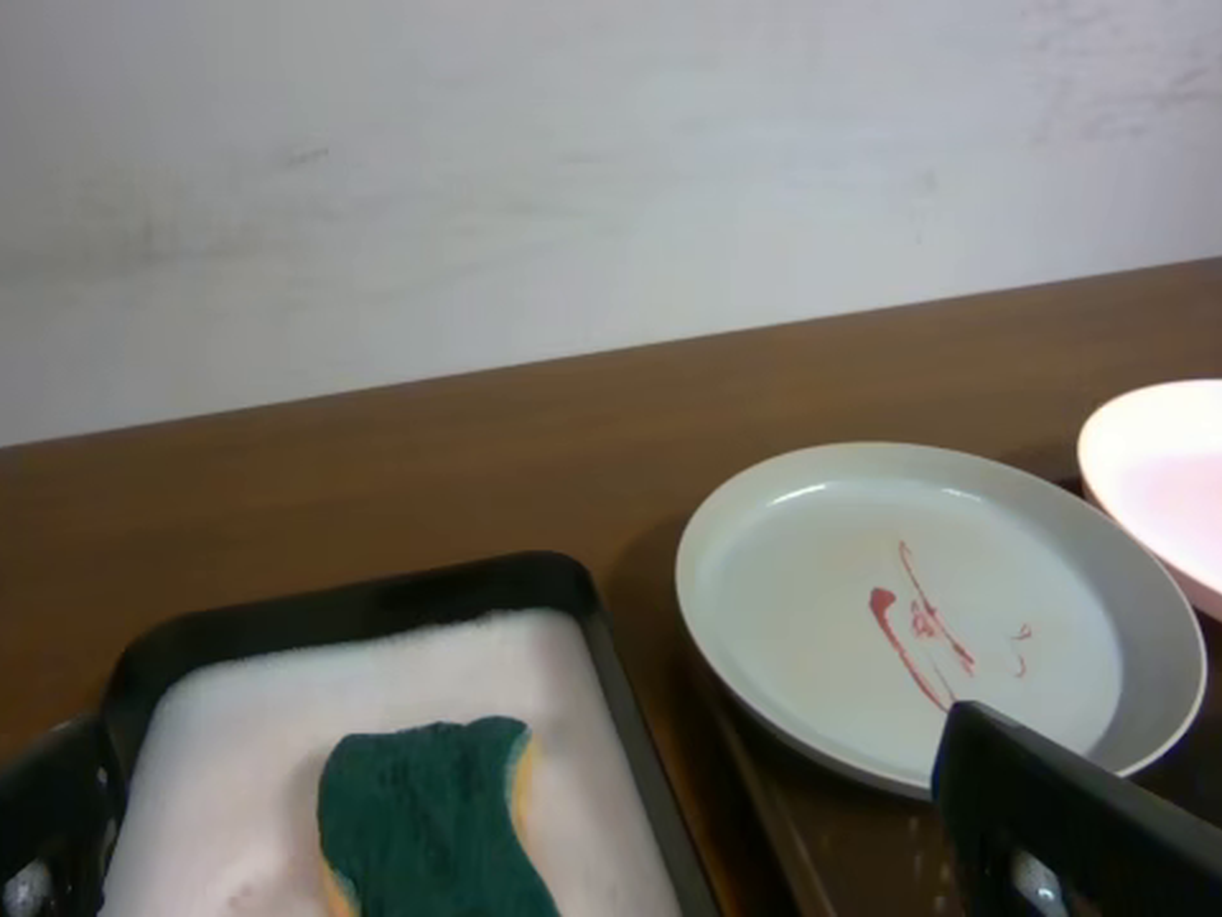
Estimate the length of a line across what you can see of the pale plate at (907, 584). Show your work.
Physical span ≈ 18.4 cm
Opposite edges: (696, 641), (1174, 587)
Span in the image = √((1174 − 696)² + (641 − 587)²) = 481 px
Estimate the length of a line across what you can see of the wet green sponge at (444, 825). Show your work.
Physical span ≈ 6.2 cm
Opposite edges: (323, 841), (515, 817)
Span in the image = √((515 − 323)² + (841 − 817)²) = 193 px
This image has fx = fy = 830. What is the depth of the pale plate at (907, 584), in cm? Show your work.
Distance = focal length × physical span / span in the image = 830 × 18.4 / 481 = 31.8 cm
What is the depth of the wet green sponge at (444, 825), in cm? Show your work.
Distance = focal length × physical span / span in the image = 830 × 6.2 / 193 = 26.7 cm
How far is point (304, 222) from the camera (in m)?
0.561
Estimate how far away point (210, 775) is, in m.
0.294
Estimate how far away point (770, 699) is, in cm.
31.1
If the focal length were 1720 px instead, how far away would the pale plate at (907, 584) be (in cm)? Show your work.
Distance = focal length × physical span / span in the image = 1720 × 18.4 / 481 = 65.8 cm
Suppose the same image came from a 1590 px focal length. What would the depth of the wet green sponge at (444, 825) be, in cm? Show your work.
Distance = focal length × physical span / span in the image = 1590 × 6.2 / 193 = 51.1 cm
